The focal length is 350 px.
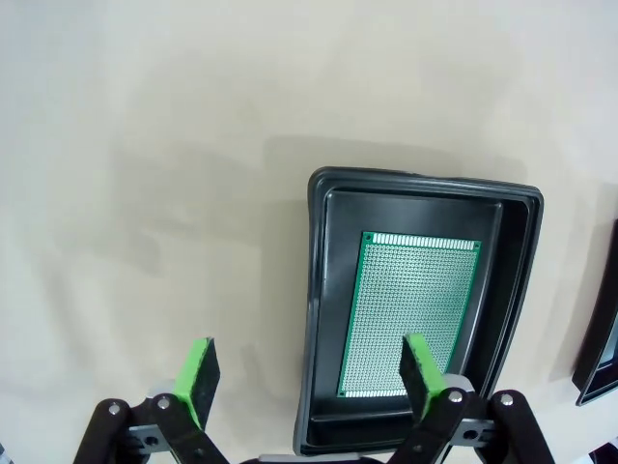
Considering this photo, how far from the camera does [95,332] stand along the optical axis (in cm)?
20.2

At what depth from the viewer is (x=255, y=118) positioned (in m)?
0.177

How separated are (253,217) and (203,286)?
5.2cm

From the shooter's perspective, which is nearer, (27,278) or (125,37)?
(125,37)

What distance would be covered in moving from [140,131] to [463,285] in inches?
8.61

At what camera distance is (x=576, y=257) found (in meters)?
0.219

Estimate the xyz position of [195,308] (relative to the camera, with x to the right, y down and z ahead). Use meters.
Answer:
(-0.070, 0.045, 0.203)

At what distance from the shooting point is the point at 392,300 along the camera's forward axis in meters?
0.210

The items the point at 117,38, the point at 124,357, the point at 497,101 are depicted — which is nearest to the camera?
the point at 117,38

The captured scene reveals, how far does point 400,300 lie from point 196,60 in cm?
18.5

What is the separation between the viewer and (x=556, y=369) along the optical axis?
0.822 ft

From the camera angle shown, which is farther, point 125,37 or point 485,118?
point 485,118

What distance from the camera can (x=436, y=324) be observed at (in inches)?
8.58

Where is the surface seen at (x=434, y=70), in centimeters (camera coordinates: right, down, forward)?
(7.2, -9.5, 17.6)

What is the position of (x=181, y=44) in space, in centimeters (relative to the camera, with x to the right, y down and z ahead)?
(-7.1, -10.5, 16.2)

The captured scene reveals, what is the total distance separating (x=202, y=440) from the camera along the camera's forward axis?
78 millimetres

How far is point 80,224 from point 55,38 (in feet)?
0.404

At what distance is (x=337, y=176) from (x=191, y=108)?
88mm

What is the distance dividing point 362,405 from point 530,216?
6.79 inches

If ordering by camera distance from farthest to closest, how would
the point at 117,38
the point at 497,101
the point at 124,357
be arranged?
the point at 124,357 > the point at 497,101 > the point at 117,38

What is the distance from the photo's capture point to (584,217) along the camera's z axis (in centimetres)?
21.0

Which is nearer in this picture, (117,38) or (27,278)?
(117,38)

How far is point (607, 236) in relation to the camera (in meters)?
0.218
